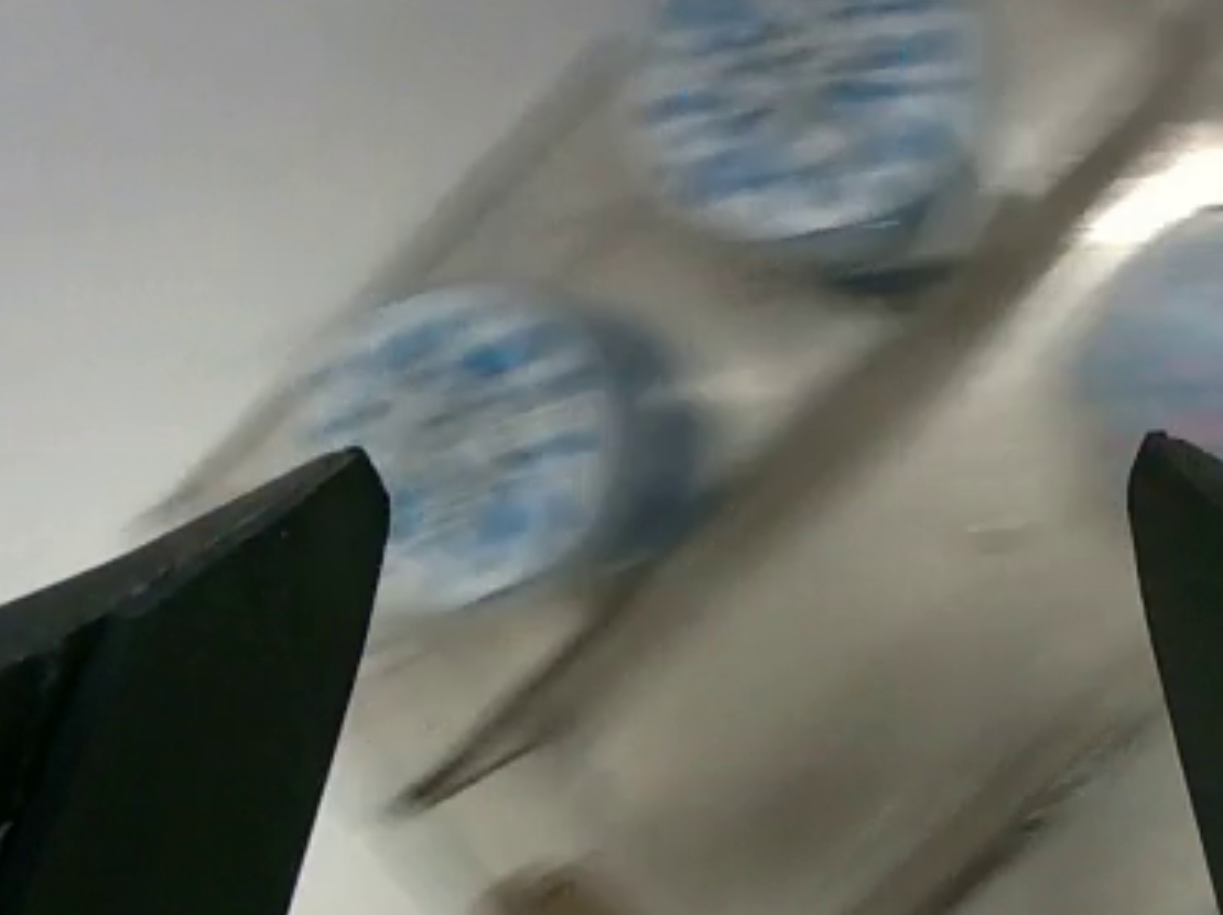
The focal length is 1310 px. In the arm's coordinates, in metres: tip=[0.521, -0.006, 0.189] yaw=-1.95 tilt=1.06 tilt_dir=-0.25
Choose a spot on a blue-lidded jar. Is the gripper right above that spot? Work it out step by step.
Blue-lidded jar: at (804, 94)
Where the gripper would land: (932, 499)
Offset right in the picture ≈ -0.011 m
Offset up in the picture ≈ 0.070 m
Picture right, in the arm's axes = (cos(yaw), sin(yaw)) = (cos(-1.95), sin(-1.95)) = (-0.370, -0.929)
Picture up, in the arm's axes = (-sin(yaw), cos(yaw)) = (0.929, -0.370)
Move = offset right × picture right + offset up × picture up = -0.011 × (-0.370, -0.929) + 0.070 × (0.929, -0.370) = (0.069, -0.016) m
Target = tip + move = (0.521, -0.006) + (0.069, -0.016) = (0.590, -0.022) m
Distance to move = √(0.069² + (-0.016)²) = 0.071 m
Lined up (within 0.02 m)? 0.071 ≥ 0.02, so no
